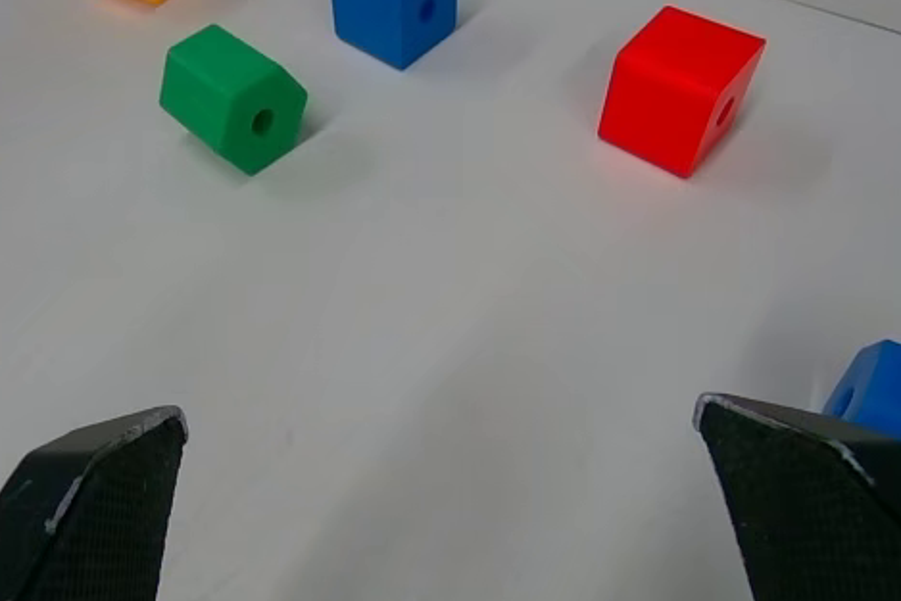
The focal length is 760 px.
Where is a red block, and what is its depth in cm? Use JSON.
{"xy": [681, 77], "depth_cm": 18.8}
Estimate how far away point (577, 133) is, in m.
0.217
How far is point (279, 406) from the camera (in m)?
0.173
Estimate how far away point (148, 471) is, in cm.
8.9
